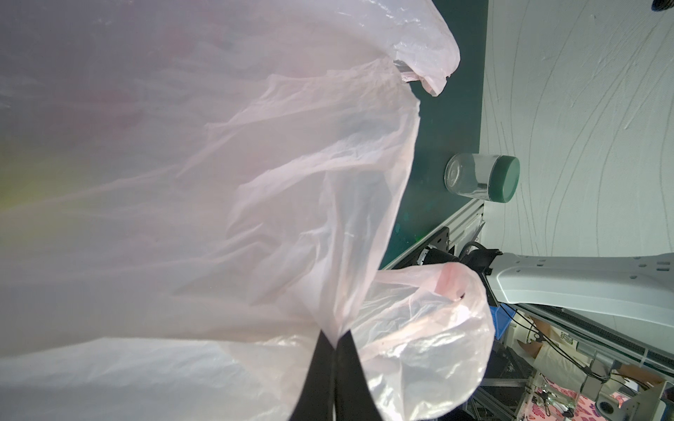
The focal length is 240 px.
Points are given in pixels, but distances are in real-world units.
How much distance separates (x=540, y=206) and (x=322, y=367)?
2.306 ft

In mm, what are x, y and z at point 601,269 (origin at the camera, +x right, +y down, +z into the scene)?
(321, 73, 282)

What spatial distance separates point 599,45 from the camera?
0.42m

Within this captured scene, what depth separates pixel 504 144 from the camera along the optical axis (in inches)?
22.60

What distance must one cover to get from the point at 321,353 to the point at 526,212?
710 mm

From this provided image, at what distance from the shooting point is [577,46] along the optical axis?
1.444 ft

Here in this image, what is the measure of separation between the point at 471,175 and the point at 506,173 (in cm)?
5.7

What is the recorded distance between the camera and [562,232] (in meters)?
0.55

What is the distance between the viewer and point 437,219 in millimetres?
523

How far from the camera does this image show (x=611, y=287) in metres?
0.27

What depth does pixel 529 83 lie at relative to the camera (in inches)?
19.85

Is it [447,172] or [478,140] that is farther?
[478,140]

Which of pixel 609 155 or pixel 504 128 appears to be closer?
pixel 609 155

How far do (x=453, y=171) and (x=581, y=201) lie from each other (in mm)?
291

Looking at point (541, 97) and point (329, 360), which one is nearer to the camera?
point (329, 360)

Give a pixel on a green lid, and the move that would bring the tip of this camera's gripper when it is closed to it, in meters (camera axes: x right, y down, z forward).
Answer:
[505, 180], offset (0.302, -0.092, 0.321)

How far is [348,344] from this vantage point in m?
0.08

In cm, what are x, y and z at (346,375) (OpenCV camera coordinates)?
(0.4, 4.7, 7.0)
